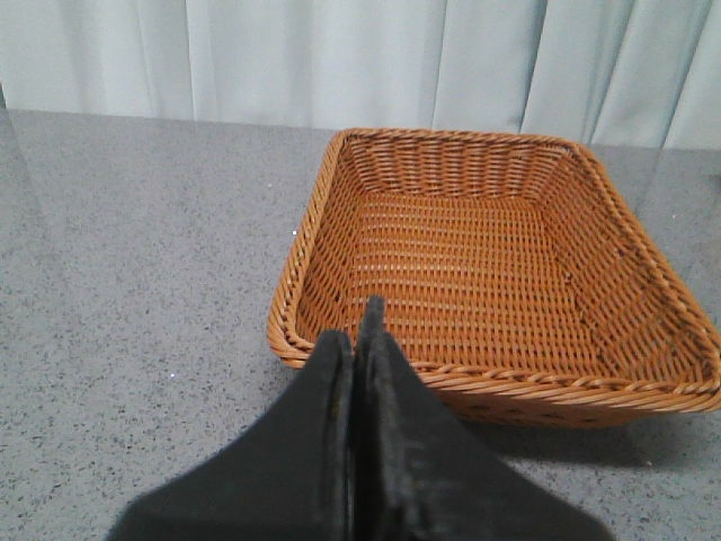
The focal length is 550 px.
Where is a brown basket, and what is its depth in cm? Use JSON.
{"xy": [539, 309], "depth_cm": 40.9}
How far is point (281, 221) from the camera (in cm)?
52.0
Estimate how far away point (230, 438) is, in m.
0.312
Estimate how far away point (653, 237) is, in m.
0.528
